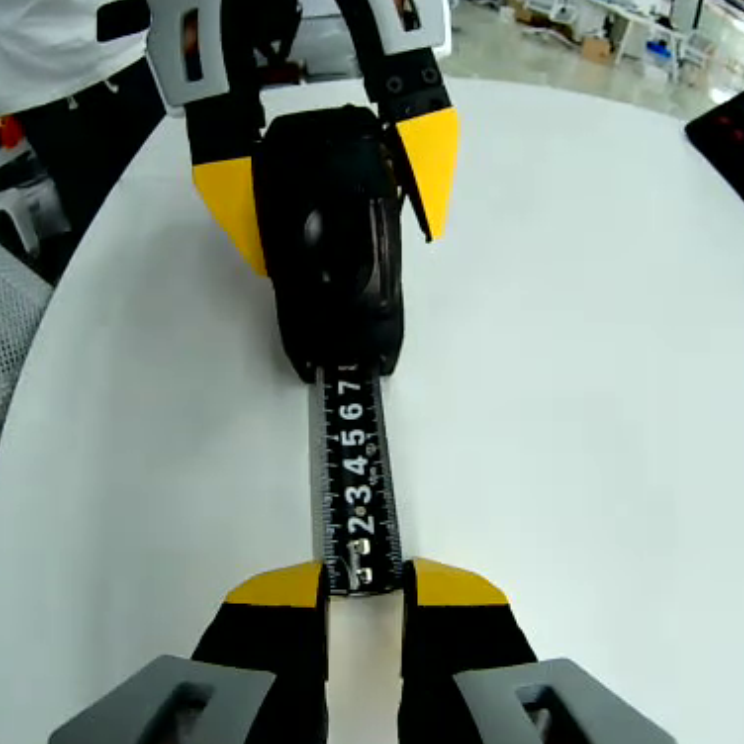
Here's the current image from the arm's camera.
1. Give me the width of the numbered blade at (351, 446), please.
0.9 inches
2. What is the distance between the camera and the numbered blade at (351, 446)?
5.3 inches
